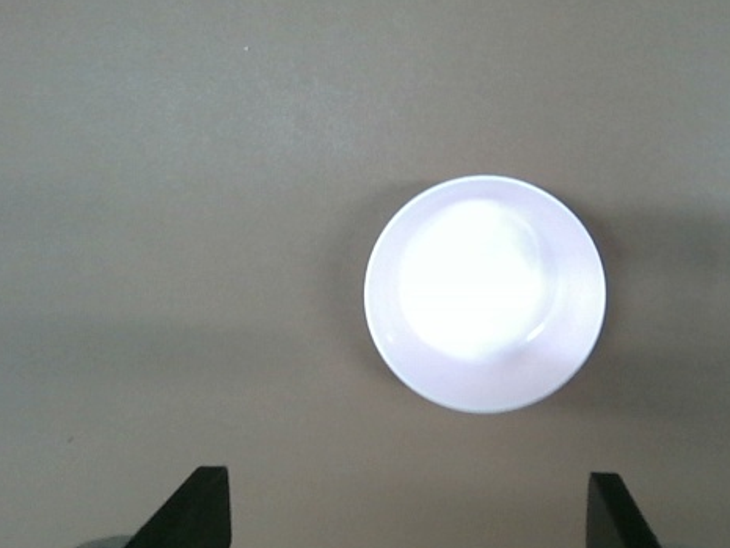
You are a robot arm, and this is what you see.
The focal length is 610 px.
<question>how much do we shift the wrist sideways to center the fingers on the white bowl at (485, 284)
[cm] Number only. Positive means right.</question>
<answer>+3.1</answer>
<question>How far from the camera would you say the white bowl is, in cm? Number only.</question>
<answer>34.4</answer>
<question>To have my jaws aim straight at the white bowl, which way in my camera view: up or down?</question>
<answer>up</answer>
